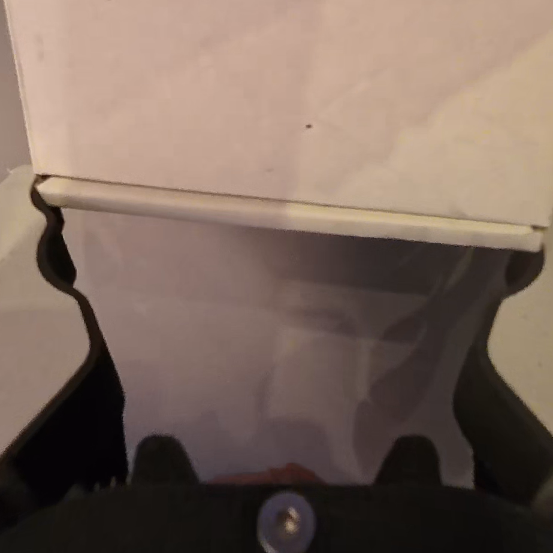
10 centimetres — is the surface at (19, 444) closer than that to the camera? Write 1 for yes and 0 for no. 1
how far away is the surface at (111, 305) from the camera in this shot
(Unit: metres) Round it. 0.19 metres
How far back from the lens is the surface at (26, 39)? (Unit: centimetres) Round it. 8 centimetres
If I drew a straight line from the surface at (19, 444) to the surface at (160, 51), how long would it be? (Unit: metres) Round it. 0.06 metres
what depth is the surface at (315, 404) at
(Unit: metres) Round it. 0.19 metres
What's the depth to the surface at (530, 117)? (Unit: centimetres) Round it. 7 centimetres
